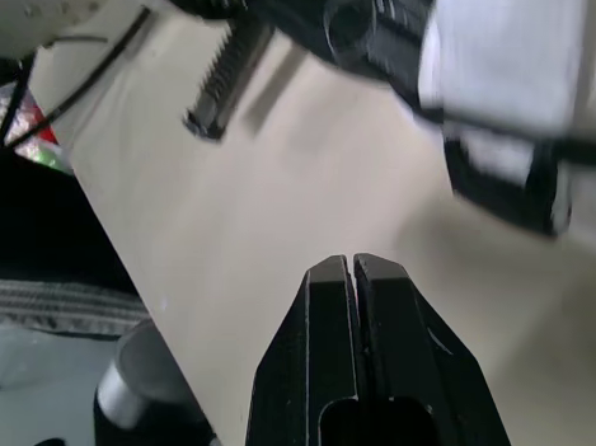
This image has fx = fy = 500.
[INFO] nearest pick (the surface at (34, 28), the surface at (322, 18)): the surface at (322, 18)
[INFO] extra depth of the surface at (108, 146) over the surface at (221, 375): 84 mm
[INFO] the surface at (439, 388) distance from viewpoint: 62 mm
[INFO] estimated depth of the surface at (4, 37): 209 mm
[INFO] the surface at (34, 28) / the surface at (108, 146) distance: 61 mm
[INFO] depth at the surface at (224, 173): 191 mm
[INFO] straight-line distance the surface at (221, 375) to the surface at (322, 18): 118 mm
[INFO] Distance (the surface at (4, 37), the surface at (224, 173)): 111 mm
